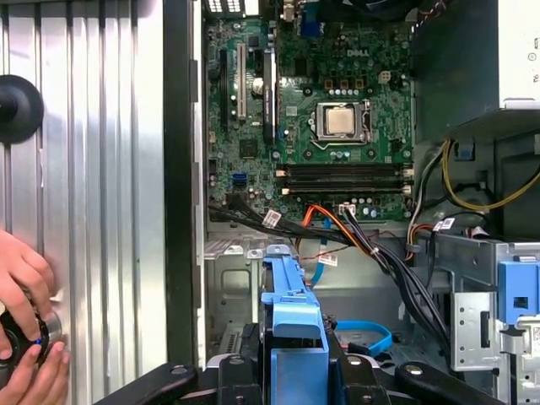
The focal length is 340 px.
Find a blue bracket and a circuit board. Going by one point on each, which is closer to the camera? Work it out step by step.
Blue bracket: at (299, 370), depth ≈ 11.3 cm
Circuit board: at (334, 67), depth ≈ 39.8 cm
Depths: 11.3 < 39.8
Closer to the camera: blue bracket
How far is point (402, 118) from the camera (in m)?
0.399
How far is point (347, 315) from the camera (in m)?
0.417
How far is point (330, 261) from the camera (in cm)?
36.0
